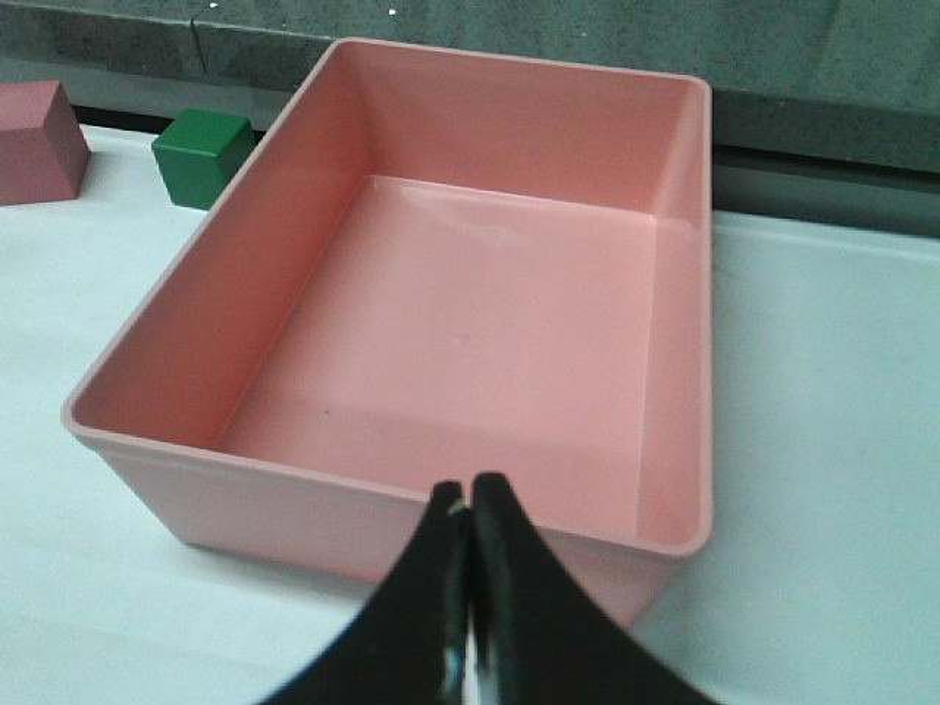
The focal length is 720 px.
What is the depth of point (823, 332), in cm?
44.4
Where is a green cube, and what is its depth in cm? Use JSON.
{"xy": [203, 146], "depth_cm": 48.0}
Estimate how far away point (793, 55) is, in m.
0.483
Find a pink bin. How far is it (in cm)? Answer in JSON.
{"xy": [445, 279], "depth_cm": 46.6}
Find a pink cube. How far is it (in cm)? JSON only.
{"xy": [44, 150], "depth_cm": 48.5}
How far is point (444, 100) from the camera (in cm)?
48.3
